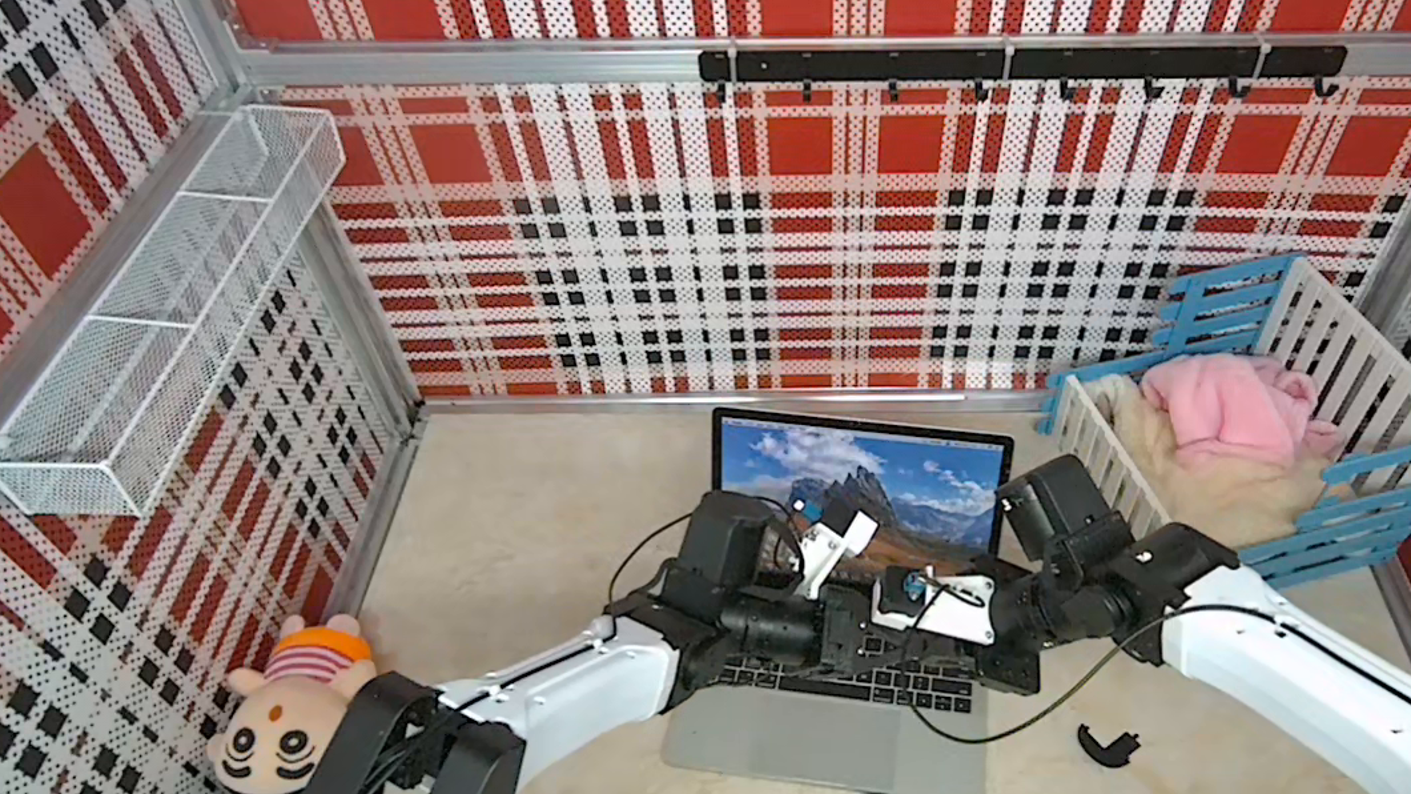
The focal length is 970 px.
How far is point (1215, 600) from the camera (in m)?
0.570
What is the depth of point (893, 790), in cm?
90.8
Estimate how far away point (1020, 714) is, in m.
0.962
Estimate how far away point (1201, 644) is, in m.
0.567
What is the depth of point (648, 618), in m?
0.682
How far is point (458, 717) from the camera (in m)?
0.505
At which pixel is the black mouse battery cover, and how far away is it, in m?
(1116, 753), 0.937 m
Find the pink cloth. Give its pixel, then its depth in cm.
(1255, 408), 102.6 cm
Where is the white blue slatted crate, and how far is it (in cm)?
(1258, 409), 102.5 cm
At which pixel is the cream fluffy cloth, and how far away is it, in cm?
(1246, 505), 102.6 cm
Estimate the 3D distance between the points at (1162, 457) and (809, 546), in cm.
48.9
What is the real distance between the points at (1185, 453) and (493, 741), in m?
0.799
